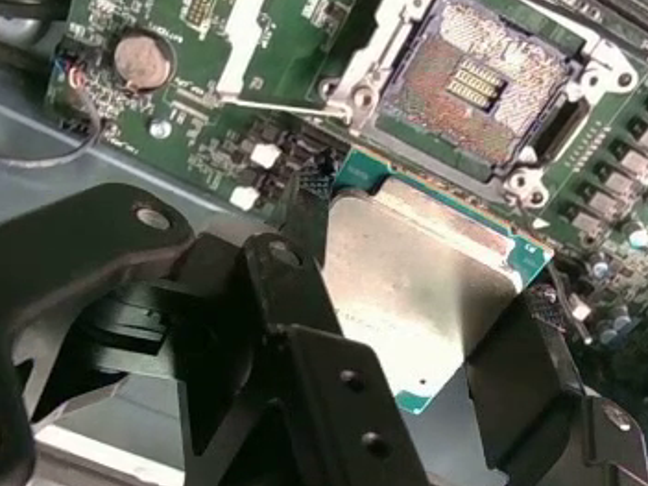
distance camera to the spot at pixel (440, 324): 14.4 centimetres
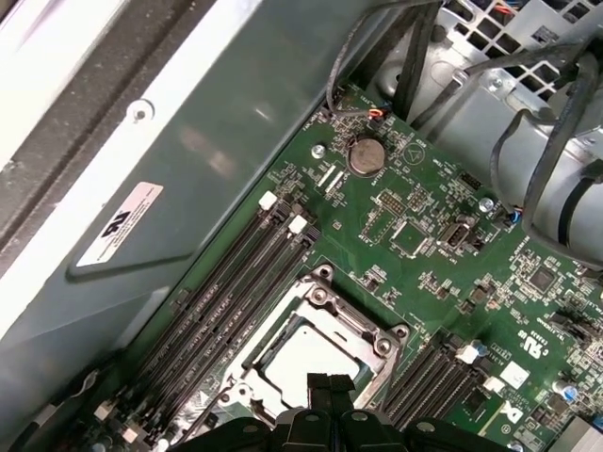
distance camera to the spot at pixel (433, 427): 9.7 centimetres
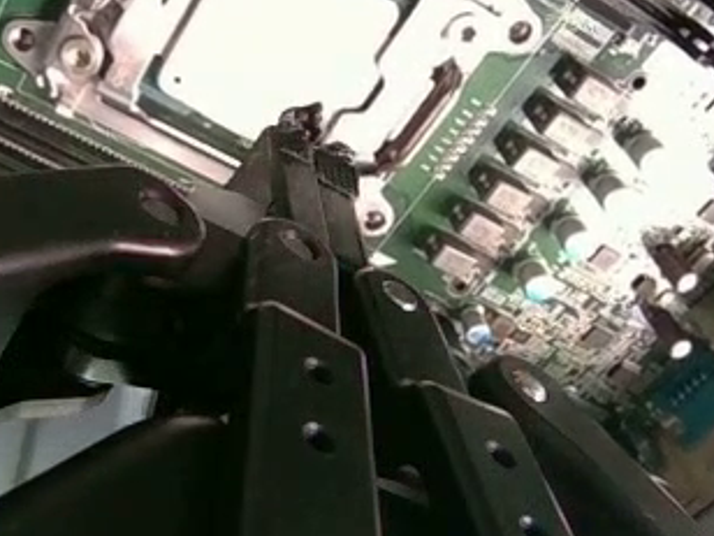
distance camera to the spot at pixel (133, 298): 10.6 centimetres
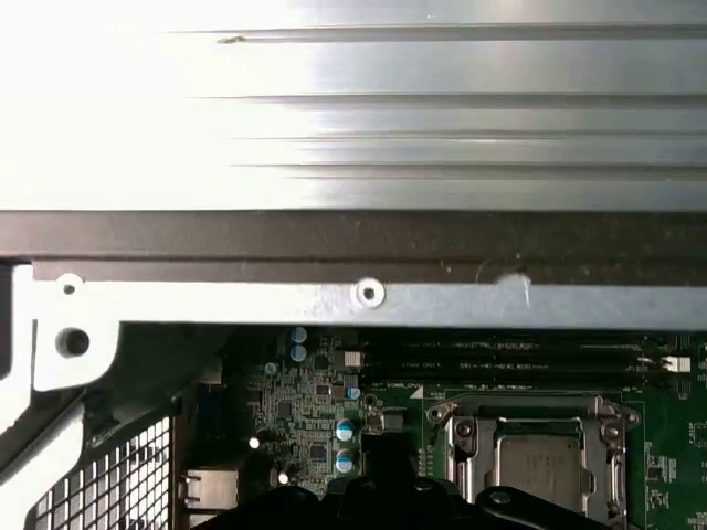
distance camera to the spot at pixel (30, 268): 7.5 centimetres
